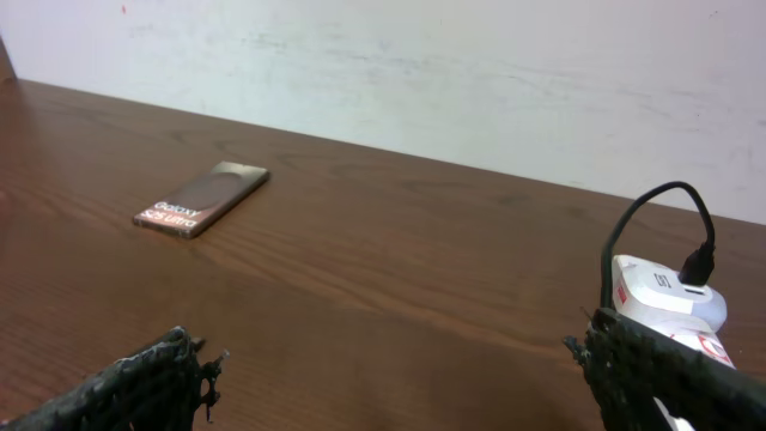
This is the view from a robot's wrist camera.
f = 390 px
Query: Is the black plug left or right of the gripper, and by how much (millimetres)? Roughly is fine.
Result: Roughly 241 millimeters to the right for the black plug.
